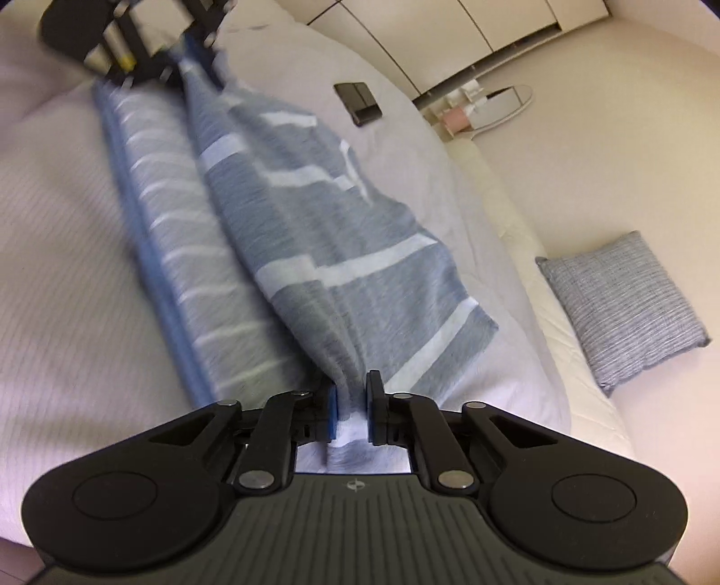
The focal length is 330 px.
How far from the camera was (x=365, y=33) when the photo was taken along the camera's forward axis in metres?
1.42

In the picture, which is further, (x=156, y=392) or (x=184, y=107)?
(x=184, y=107)

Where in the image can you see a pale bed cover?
(54, 233)

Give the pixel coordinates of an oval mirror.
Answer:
(500,108)

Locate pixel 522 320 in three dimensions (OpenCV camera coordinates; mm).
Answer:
(317, 24, 593)

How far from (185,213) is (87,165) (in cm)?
6.2

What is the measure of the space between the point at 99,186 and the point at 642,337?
0.89m

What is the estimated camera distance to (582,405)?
1.827 feet

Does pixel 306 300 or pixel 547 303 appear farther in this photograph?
pixel 547 303

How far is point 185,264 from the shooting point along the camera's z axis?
12.7cm

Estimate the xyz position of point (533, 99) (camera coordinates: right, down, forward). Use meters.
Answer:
(0.873, -1.033, 1.271)

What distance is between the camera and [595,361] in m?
0.60

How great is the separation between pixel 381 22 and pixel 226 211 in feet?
6.45

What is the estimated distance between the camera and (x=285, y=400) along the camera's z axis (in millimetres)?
95

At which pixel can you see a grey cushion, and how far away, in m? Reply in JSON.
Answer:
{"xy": [623, 306], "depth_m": 0.607}

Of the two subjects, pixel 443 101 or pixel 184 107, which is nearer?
pixel 184 107

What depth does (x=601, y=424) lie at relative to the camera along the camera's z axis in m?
0.53

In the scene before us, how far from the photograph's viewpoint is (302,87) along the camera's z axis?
34.5 cm

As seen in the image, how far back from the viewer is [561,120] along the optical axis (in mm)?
1115

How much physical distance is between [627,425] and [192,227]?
912 mm
